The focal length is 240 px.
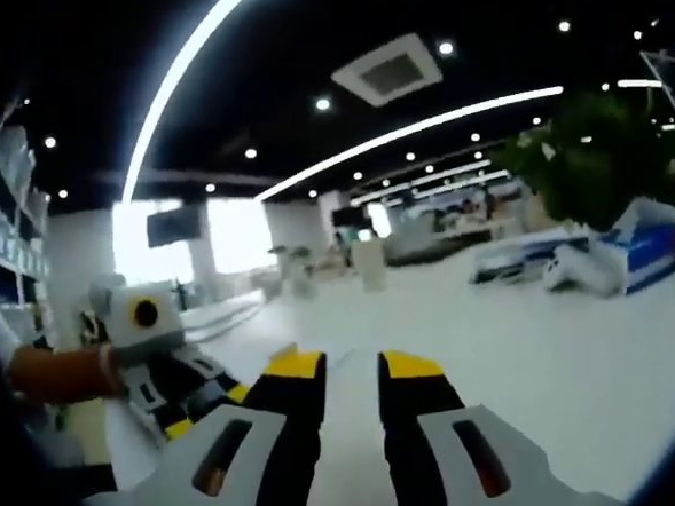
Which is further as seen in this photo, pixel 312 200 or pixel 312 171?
pixel 312 200

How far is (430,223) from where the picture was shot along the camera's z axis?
1550 millimetres

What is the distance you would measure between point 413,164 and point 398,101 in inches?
86.02

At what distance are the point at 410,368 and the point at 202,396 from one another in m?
0.12

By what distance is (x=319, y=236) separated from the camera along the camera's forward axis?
5.53 metres

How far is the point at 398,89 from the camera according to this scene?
2460mm

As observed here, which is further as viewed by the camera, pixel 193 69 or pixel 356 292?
pixel 193 69

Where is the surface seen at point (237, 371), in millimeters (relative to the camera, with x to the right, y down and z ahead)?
(-125, 149, 261)

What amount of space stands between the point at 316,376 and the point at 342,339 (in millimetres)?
244

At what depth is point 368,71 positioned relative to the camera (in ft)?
6.83

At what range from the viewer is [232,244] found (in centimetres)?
465.4

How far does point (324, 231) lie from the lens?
5536 mm

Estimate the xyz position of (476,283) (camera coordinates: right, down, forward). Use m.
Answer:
(0.258, 0.059, 0.401)

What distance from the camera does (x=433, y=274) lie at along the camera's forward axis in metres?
0.60

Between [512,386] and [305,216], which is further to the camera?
[305,216]

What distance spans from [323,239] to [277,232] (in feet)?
3.58

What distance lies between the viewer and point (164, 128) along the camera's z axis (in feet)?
7.67
